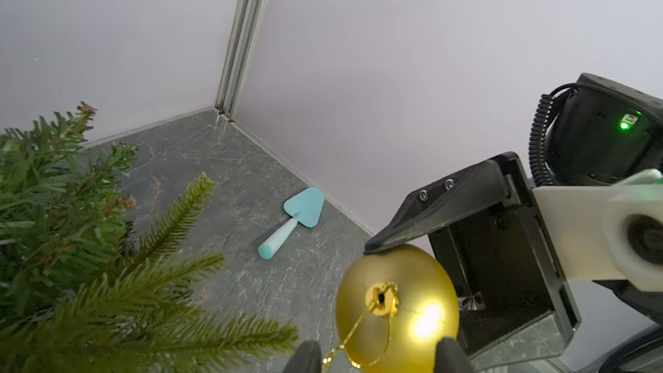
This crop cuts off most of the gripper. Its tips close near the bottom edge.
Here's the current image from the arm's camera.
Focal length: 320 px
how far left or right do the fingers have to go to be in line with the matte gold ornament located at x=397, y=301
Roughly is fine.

1 centimetre right.

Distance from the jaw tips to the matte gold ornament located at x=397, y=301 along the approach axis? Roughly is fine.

3 centimetres.

